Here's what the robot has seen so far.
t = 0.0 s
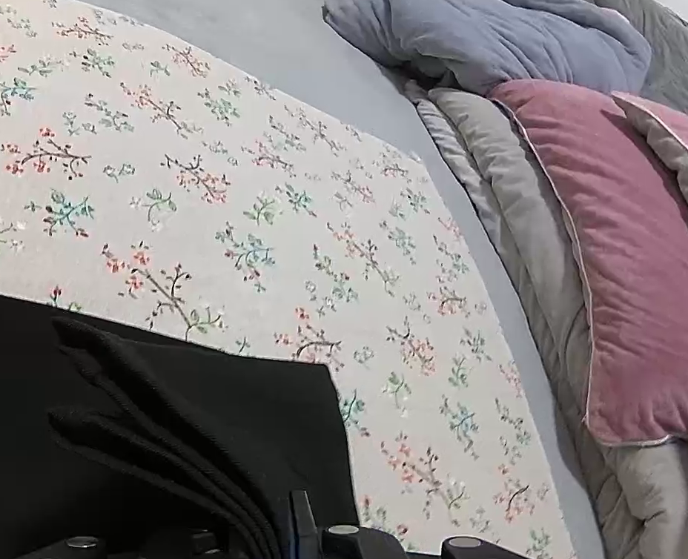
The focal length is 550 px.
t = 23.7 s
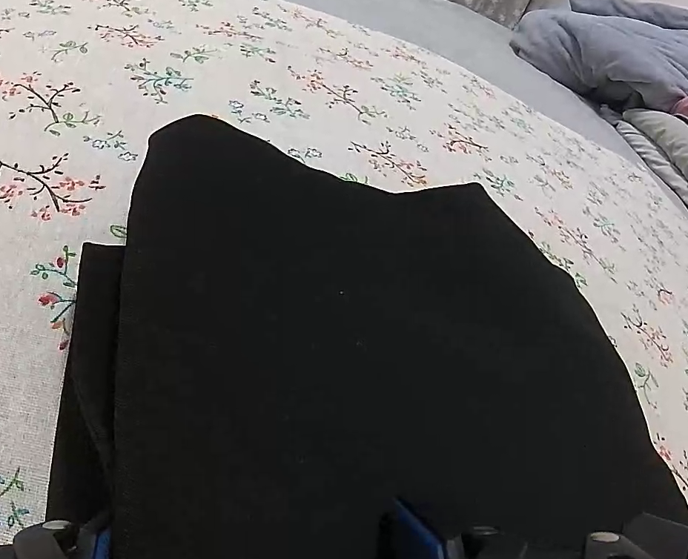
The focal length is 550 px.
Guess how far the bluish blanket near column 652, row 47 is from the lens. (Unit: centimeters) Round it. It's 90 centimeters away.
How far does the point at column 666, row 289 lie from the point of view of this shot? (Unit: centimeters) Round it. Looks like 41 centimeters.
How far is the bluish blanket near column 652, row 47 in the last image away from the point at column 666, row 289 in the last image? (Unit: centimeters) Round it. My estimate is 77 centimeters.
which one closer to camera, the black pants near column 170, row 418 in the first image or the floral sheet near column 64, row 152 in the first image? The black pants is nearer the lens.
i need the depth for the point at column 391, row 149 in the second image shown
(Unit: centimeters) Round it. That's 34 centimeters.
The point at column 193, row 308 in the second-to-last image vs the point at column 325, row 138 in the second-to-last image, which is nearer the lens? The nearer one is the point at column 193, row 308 in the second-to-last image.
